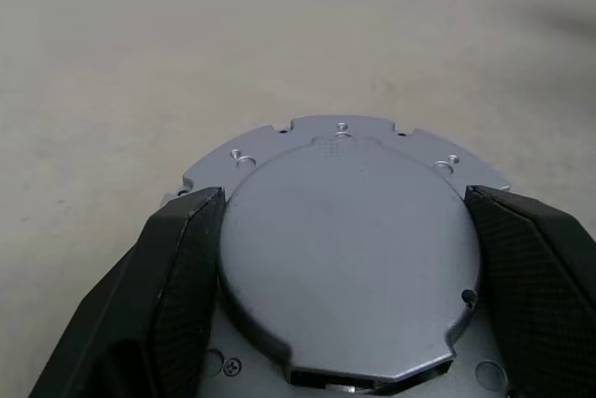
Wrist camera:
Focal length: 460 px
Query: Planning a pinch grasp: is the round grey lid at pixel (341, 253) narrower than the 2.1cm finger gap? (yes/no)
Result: No
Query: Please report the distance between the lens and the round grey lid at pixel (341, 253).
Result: 8.4cm
